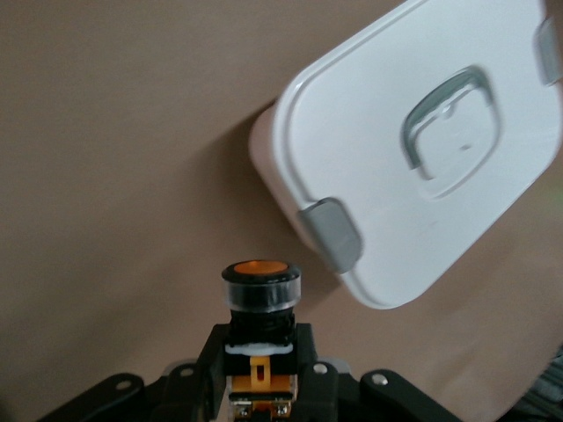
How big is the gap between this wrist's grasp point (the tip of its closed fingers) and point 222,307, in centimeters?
25.6

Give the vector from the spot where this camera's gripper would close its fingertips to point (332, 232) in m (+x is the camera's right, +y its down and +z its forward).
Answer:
(0.049, -0.048, 0.110)

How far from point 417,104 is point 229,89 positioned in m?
0.197

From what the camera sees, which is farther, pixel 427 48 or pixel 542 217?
pixel 542 217

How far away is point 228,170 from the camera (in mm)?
387

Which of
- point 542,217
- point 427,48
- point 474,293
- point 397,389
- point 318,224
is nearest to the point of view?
point 397,389

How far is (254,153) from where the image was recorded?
0.361 metres

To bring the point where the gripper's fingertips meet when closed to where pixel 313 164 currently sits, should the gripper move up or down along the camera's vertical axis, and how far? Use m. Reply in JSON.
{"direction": "up", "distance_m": 0.101}

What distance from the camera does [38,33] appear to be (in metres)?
0.297

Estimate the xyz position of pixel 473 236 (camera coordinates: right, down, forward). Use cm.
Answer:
(19.6, 2.2, 35.1)

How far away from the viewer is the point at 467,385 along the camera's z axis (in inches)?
25.25

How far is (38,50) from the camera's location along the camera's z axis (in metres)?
0.299

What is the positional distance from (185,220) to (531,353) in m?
0.784

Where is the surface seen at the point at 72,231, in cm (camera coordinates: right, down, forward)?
(-20.7, 1.6, 33.0)

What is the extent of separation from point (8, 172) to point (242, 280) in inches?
11.34

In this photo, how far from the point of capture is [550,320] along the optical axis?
2.408 ft

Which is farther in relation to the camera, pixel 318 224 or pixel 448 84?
pixel 448 84

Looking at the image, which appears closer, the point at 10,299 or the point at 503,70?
the point at 10,299

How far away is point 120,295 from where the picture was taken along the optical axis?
35.8 centimetres

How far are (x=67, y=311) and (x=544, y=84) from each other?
1.838 feet

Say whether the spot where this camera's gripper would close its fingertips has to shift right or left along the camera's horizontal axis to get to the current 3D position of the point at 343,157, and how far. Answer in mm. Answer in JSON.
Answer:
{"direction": "right", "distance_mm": 58}

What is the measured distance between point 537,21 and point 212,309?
0.470 meters

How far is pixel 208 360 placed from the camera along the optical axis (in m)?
0.128

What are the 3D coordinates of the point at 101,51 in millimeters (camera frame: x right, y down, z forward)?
(-172, -154, 319)

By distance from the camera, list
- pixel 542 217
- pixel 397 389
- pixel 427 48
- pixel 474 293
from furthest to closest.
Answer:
pixel 542 217 > pixel 474 293 > pixel 427 48 > pixel 397 389

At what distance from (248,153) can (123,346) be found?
25.3 centimetres

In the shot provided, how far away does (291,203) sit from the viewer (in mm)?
281
